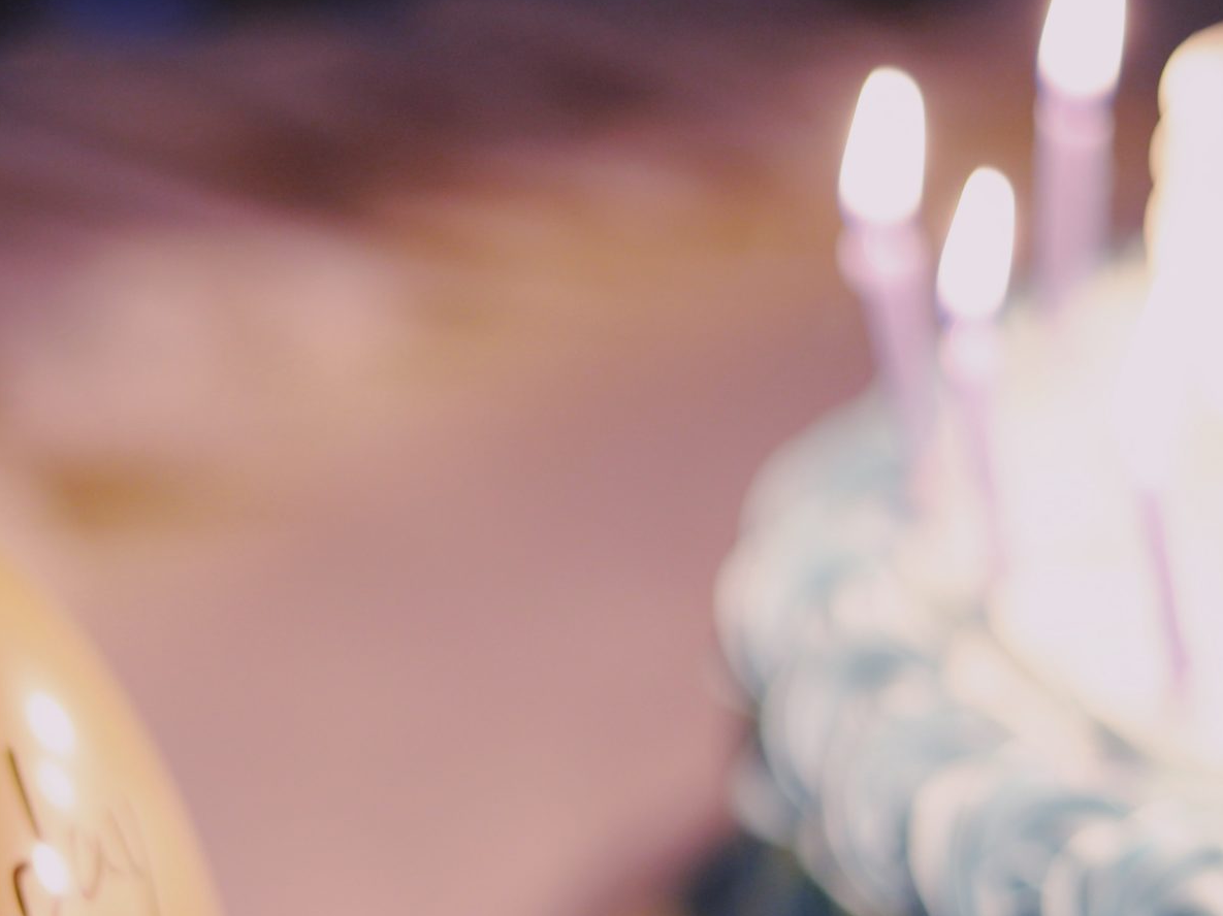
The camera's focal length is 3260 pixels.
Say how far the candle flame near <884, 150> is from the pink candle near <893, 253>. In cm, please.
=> 2.1 cm.
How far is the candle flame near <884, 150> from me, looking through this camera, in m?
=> 0.478 m.
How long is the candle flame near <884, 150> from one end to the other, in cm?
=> 2.3 cm.
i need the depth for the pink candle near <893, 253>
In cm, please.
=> 49.5 cm.
